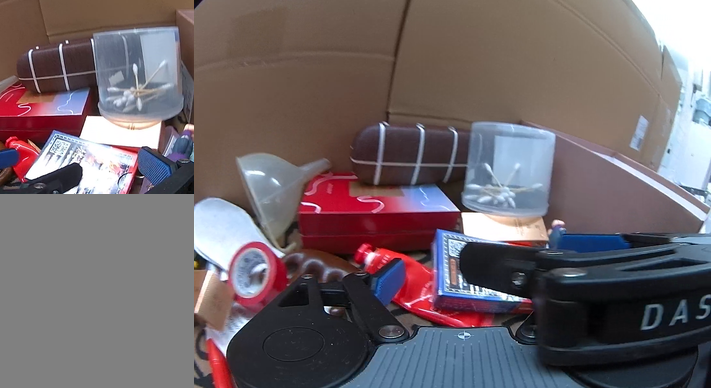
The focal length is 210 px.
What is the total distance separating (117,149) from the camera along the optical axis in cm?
19.5

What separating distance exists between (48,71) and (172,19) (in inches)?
6.94

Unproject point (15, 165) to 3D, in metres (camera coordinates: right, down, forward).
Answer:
(-0.086, 0.075, 0.217)

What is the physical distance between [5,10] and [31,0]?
42 mm

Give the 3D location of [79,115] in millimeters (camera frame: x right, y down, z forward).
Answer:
(-19, 19, 231)

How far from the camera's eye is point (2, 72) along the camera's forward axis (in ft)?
1.06

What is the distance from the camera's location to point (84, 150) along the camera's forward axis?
0.654 feet

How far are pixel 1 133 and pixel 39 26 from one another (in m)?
0.15

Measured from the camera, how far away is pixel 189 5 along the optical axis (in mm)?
253

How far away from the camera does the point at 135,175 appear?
7.12 inches

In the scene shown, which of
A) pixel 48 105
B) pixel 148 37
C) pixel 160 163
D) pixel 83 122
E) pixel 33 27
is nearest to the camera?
pixel 160 163

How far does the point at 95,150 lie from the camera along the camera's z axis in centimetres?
19.8

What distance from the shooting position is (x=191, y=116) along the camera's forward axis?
8.98 inches

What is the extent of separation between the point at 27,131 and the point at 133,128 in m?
0.12

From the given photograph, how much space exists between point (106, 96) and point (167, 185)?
15.2cm

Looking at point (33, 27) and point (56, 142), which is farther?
point (33, 27)

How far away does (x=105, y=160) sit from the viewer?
0.620 feet

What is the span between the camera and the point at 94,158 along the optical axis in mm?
192

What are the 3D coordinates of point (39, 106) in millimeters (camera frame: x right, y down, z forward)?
(-69, 11, 257)

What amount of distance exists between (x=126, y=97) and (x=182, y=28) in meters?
0.11

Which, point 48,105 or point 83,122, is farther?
point 48,105

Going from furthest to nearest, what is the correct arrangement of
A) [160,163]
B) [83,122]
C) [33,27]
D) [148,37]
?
[33,27] → [83,122] → [148,37] → [160,163]
